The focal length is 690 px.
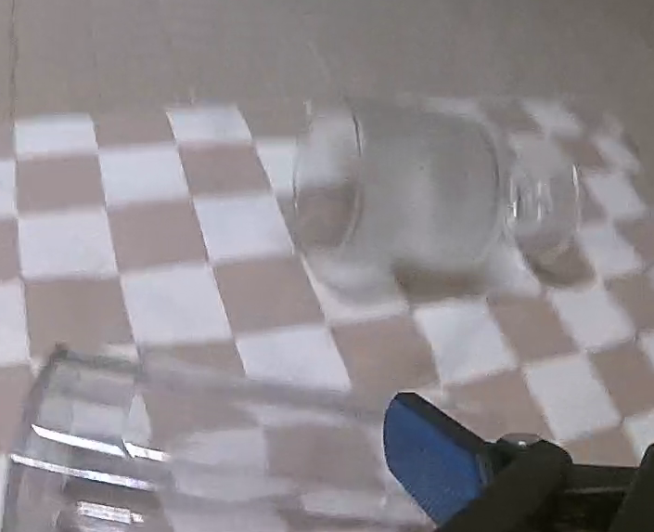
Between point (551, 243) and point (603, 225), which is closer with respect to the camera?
point (551, 243)

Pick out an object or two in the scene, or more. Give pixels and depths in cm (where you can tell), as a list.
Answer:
- checkered cloth (152, 214): 30.8 cm
- bed (189, 0): 62.0 cm
- clear tumbler (180, 478)

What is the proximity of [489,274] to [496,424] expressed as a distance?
8.4 cm

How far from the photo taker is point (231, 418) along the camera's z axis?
0.824 feet

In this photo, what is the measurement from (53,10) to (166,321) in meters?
0.422

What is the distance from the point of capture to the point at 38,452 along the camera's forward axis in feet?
0.721

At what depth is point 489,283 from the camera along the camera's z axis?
333 mm

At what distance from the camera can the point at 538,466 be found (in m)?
0.096

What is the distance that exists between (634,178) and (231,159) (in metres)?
0.273

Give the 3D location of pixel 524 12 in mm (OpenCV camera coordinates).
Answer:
(250, -298, 779)

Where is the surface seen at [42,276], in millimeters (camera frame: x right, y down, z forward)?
(-117, 5, 270)

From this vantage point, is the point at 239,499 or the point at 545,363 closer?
the point at 239,499

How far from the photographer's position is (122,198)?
0.310 meters

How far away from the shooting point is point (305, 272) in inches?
12.10

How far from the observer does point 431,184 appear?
292 mm

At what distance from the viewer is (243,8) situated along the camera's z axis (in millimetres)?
630

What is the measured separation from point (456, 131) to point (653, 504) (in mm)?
234

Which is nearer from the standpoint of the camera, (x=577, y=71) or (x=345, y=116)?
(x=345, y=116)
